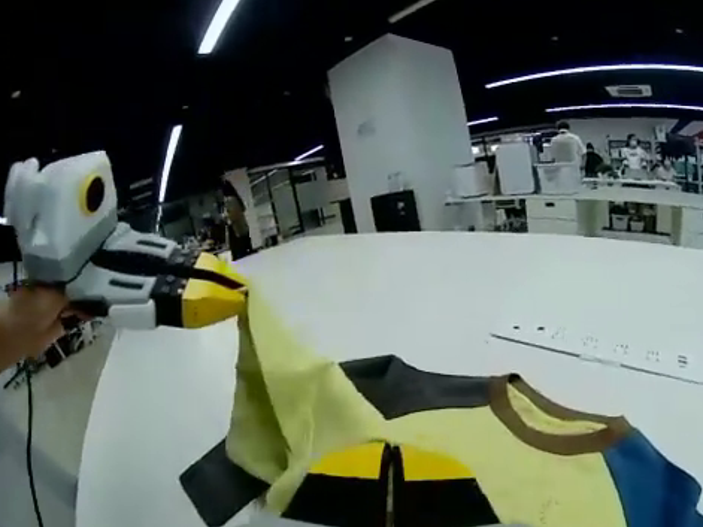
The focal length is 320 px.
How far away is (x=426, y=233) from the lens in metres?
1.206

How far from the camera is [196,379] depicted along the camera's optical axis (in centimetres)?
43.3

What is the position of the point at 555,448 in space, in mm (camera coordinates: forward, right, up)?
(173, 156, -141)

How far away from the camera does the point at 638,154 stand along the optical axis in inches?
129.45

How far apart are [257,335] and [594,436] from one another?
0.869 ft

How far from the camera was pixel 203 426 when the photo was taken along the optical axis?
0.312 m

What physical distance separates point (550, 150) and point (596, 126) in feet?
8.941

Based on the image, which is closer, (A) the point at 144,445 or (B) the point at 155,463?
(B) the point at 155,463

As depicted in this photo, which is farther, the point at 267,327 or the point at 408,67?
the point at 408,67

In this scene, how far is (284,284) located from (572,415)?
79.6 cm

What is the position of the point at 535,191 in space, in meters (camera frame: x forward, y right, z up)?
(1.974, 1.314, 0.558)

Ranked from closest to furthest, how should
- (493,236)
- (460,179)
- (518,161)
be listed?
(493,236) → (518,161) → (460,179)

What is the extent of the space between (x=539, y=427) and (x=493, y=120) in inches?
262.11

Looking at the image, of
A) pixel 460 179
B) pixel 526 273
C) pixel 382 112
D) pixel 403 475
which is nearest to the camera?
pixel 403 475

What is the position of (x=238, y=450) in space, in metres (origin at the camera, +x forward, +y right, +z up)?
(0.206, -0.094, -0.144)

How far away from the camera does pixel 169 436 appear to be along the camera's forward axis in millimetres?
297

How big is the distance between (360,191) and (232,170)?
4022 mm

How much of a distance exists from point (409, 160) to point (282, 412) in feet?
9.035

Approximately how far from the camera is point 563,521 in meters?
0.111

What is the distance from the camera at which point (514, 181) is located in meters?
2.048

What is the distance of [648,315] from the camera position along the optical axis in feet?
0.959

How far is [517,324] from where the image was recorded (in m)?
0.382

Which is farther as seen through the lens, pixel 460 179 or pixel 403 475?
pixel 460 179
